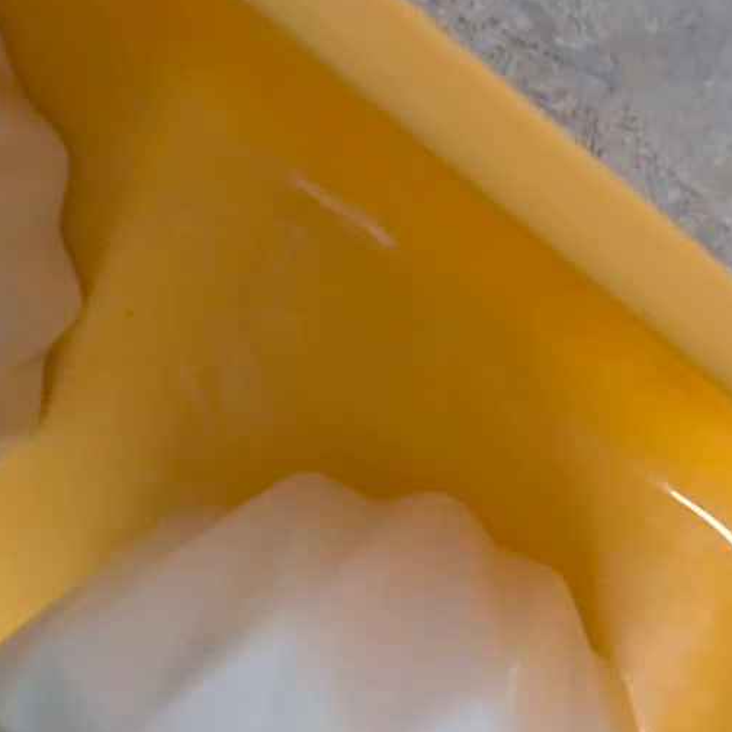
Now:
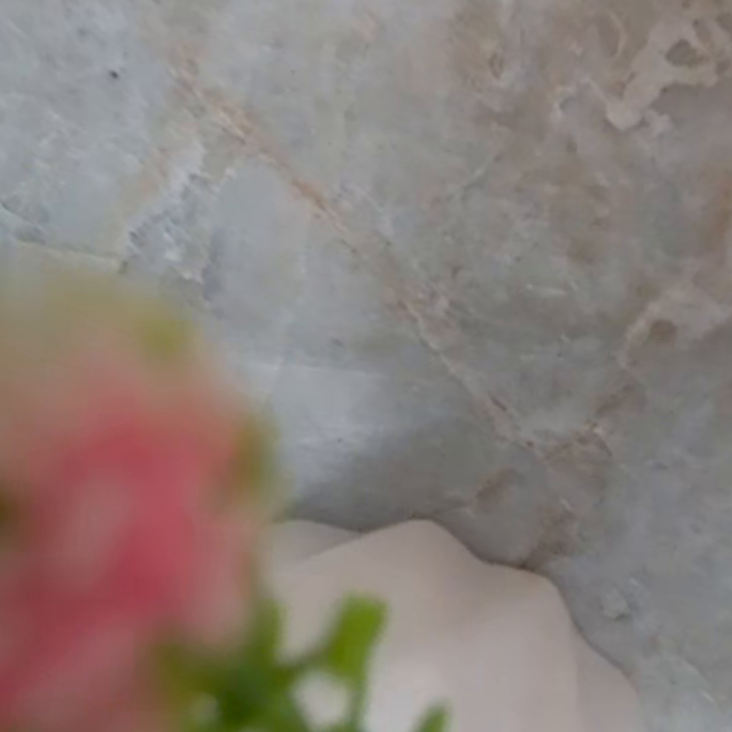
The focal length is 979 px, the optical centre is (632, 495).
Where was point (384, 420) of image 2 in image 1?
out of view
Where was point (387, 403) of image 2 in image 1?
out of view
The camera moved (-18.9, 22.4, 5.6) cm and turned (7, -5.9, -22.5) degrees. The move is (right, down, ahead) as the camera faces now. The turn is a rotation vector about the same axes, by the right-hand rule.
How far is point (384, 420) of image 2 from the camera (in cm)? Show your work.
In image 1: out of view, so can't triangulate
Estimated depth ~ 14.9 cm
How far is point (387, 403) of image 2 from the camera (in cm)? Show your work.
In image 1: out of view, so can't triangulate
Estimated depth ~ 14.9 cm
